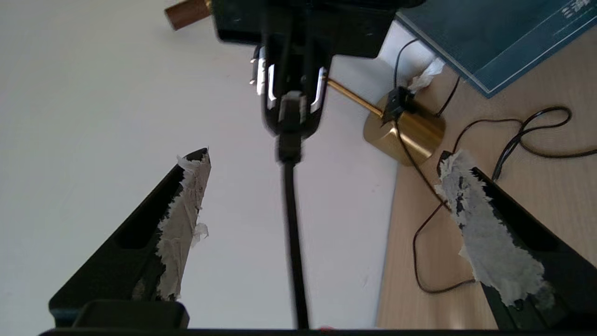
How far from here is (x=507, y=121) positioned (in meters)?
0.452

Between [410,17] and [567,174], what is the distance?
0.285 metres

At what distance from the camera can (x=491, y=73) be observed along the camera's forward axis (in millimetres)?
471

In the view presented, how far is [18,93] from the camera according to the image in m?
0.376

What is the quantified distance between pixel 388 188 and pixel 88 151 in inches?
19.92

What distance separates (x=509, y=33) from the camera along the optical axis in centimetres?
42.4

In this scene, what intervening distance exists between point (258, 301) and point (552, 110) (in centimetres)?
47.5

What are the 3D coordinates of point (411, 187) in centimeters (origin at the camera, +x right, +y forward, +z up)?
(20.7, 57.0, -3.1)

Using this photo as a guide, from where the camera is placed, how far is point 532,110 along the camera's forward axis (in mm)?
426

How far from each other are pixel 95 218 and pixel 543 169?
1.828 ft

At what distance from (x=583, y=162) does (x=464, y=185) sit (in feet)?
1.188

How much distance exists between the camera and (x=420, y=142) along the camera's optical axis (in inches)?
21.70

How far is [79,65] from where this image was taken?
1.377 ft

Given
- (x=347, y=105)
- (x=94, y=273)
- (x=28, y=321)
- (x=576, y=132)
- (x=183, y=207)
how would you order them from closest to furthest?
(x=94, y=273) < (x=183, y=207) < (x=28, y=321) < (x=576, y=132) < (x=347, y=105)

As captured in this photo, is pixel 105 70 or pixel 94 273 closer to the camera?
pixel 94 273

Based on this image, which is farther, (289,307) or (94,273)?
(289,307)

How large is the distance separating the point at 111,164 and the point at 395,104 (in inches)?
17.92

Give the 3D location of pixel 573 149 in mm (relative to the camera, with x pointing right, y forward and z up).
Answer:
(322, 356, 26)

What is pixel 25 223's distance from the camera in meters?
0.335

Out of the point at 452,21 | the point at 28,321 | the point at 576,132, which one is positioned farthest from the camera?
the point at 452,21

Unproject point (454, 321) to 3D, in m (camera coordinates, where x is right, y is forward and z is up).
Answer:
(0.195, 0.382, -0.191)

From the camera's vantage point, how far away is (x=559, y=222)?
1.090 ft

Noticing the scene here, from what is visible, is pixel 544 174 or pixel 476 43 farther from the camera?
pixel 476 43
